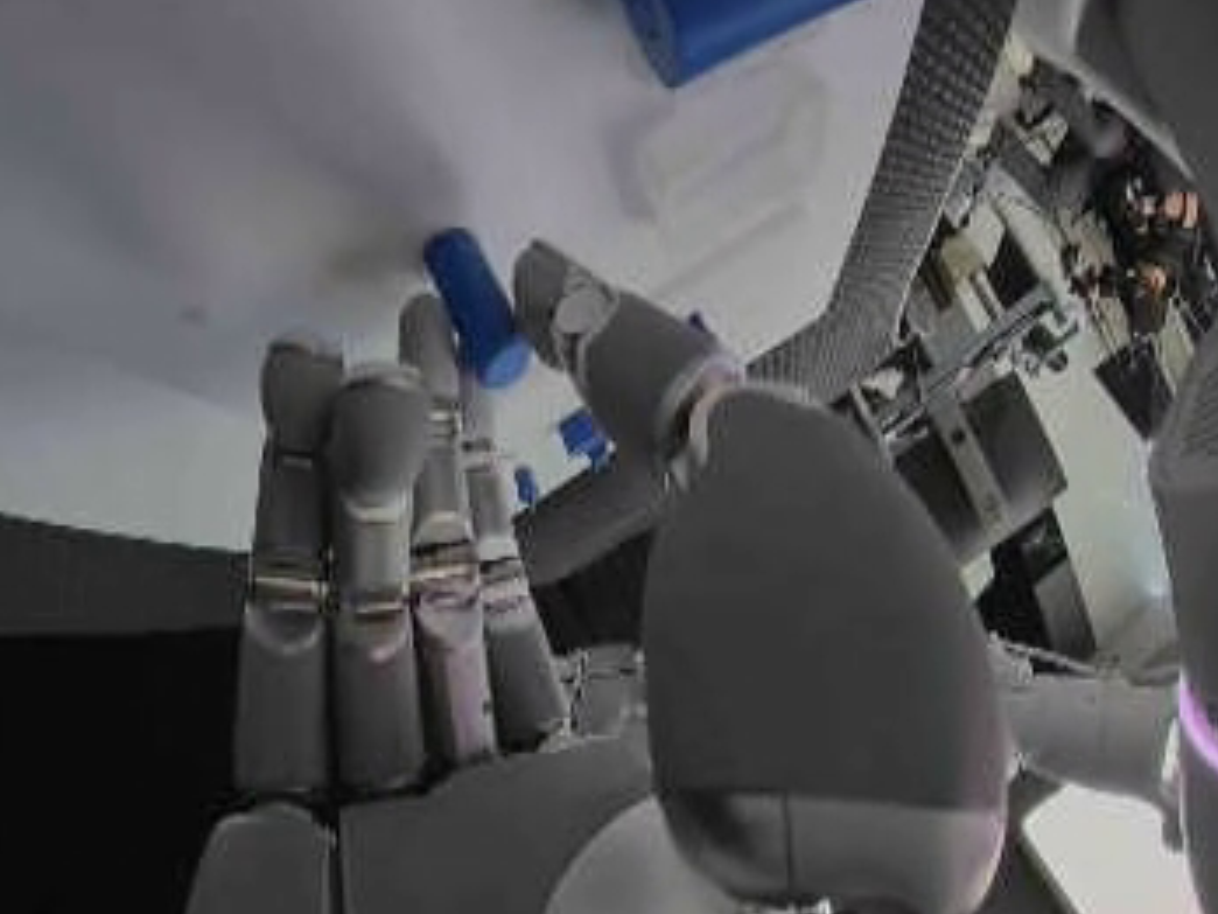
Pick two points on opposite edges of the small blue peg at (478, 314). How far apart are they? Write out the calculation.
True size ≈ 4.1 cm
Edge pixels: (446, 233), (506, 383)
Size in pixels = sqrt((506 - 446)^2 + (383 - 233)^2) = 162 px
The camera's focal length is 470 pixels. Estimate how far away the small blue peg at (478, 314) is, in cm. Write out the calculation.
Distance from the camera = focal length * true size / size in pixels = 470 * 4.1 / 162 = 11.9 cm
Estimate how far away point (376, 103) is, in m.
0.092
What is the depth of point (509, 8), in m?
0.088
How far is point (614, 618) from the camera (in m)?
1.780
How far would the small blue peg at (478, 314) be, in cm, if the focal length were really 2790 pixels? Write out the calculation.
Distance from the camera = focal length * true size / size in pixels = 2790 * 4.1 / 162 = 70.6 cm
